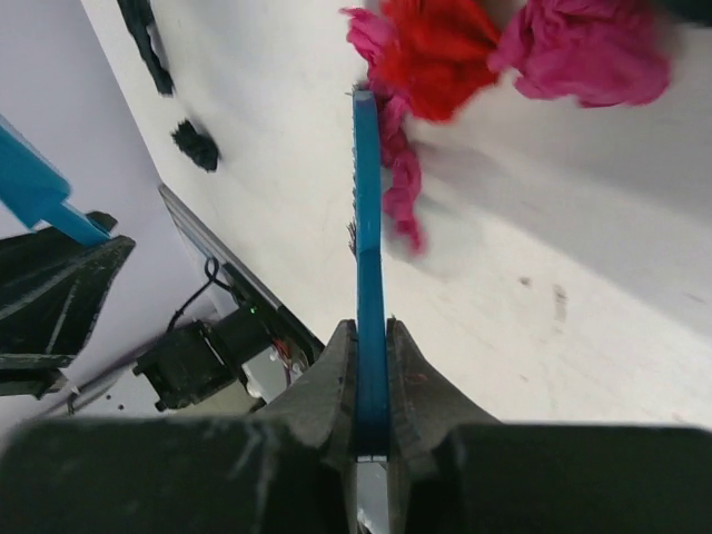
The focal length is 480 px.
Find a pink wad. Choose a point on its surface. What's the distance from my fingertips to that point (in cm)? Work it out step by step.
Where the fingertips would meet: pixel (374, 328), depth ≈ 14.9 cm
Pink wad: pixel (576, 43), depth ≈ 11.9 cm
Forward = object depth - fingertip depth = 11.9 - 14.9 = -3.0 cm
Right of the fingertips ≈ 5.0 cm
Down from the fingertips ≈ -7.4 cm
Total distance = √(forward² + right² + down²) = √((-3.0)² + 5.0² + (-7.4)²) = 9.4 cm
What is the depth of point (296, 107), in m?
0.270
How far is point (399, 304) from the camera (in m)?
0.296
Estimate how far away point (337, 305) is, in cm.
38.5
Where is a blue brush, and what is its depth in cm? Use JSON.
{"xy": [26, 183], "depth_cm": 23.5}
